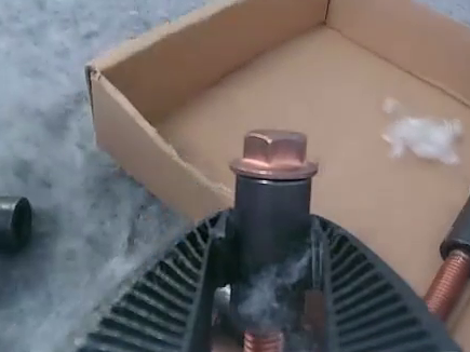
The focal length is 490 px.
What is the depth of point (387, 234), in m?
0.188
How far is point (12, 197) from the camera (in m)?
0.161
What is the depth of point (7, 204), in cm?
15.5
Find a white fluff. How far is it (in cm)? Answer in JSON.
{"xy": [426, 135], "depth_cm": 22.1}
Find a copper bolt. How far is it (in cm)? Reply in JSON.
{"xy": [273, 162], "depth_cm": 10.4}
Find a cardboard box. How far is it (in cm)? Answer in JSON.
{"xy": [204, 48], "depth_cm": 20.8}
